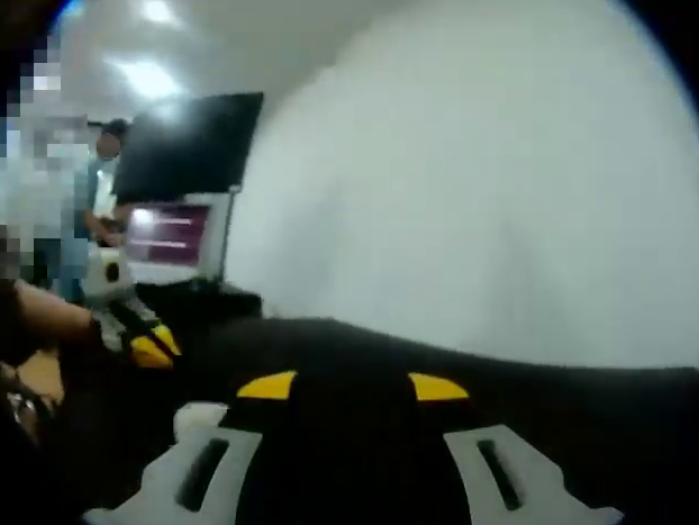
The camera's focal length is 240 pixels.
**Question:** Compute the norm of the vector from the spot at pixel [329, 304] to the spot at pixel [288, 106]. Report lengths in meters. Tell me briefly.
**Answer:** Roughly 1.50 meters.

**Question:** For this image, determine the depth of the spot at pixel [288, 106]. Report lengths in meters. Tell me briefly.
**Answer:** It's 1.46 meters away.

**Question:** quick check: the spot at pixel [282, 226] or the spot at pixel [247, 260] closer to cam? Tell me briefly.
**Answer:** The spot at pixel [282, 226] is closer to the camera.

